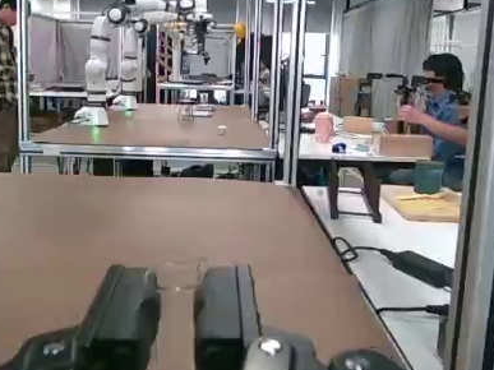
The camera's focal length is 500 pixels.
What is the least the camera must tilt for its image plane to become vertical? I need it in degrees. 14°
